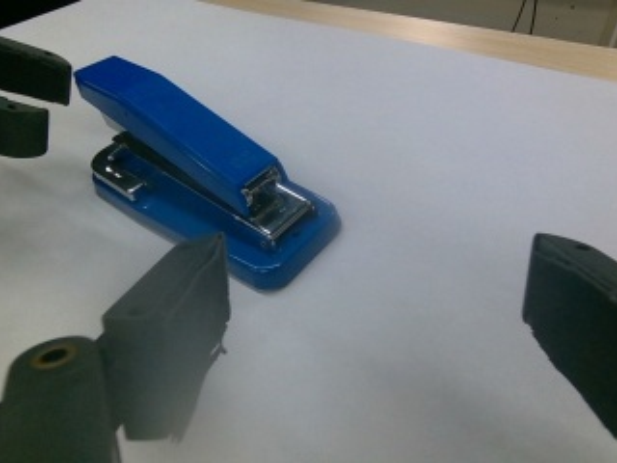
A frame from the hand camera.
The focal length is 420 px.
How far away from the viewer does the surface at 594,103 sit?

0.226 metres

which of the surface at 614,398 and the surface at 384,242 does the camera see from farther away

the surface at 384,242

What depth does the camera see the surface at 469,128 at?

0.224 metres

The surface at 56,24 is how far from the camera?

0.445 metres

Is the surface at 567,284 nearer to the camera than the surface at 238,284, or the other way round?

the surface at 567,284

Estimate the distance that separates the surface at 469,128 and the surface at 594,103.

0.076 metres

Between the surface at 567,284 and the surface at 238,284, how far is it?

0.122 metres

